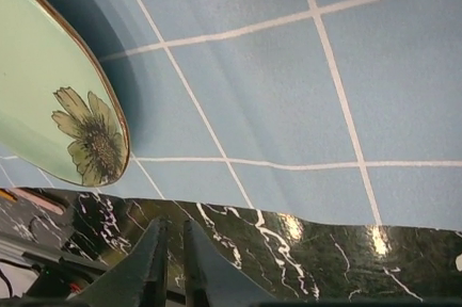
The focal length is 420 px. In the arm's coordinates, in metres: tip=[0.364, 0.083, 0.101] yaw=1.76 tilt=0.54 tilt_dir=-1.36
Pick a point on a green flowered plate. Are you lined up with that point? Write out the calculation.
Green flowered plate: at (2, 53)
Spot straight below the gripper: (272, 84)
Error right in the picture ≈ -0.190 m
Error up in the picture ≈ -0.044 m, ignoring height (the point only appears above the landing spot because of the viewpoint)
Picture right, in the arm's axes = (cos(yaw), sin(yaw)) = (cos(1.76), sin(1.76)) = (-0.188, 0.982)
Picture up, in the arm's axes = (-sin(yaw), cos(yaw)) = (-0.982, -0.188)
Move = error right × picture right + error up × picture up = -0.190 × (-0.188, 0.982) + (-0.044) × (-0.982, -0.188) = (0.079, -0.178) m
Goal = tip + move = (0.364, 0.083) + (0.079, -0.178) = (0.443, -0.095) m
Distance to move = √(0.079² + (-0.178)²) = 0.195 m
Lined up (within 0.02 m)? 0.195 ≥ 0.02, so no
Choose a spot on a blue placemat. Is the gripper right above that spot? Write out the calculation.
Blue placemat: at (308, 64)
Spot straight below the gripper: (272, 84)
Error right in the picture ≈ 0.014 m
Error up in the picture ≈ 0.017 m
Picture right, in the arm's axes = (cos(yaw), sin(yaw)) = (cos(1.76), sin(1.76)) = (-0.188, 0.982)
Picture up, in the arm's axes = (-sin(yaw), cos(yaw)) = (-0.982, -0.188)
Move = error right × picture right + error up × picture up = 0.014 × (-0.188, 0.982) + 0.017 × (-0.982, -0.188) = (-0.019, 0.011) m
Goal = tip + move = (0.364, 0.083) + (-0.019, 0.011) = (0.345, 0.094) m
Distance to move = √((-0.019)² + 0.011²) = 0.022 m
Lined up (within 0.02 m)? 0.022 ≥ 0.02, so no
